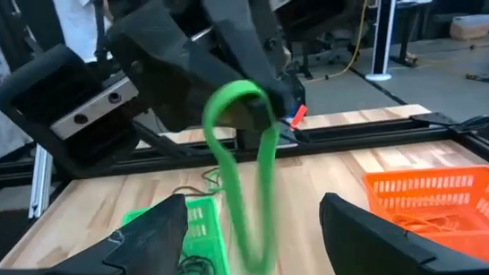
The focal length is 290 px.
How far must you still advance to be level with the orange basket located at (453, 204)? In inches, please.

Close to 9.0 inches.

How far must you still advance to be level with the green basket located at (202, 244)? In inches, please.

Close to 8.4 inches.

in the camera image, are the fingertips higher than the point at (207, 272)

Yes.

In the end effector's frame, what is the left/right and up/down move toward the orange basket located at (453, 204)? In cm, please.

Shift 27.3 centimeters right and 12.9 centimeters down.

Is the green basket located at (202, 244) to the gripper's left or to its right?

Left.

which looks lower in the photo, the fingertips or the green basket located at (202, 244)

In the photo, the green basket located at (202, 244) appears lower than the fingertips.

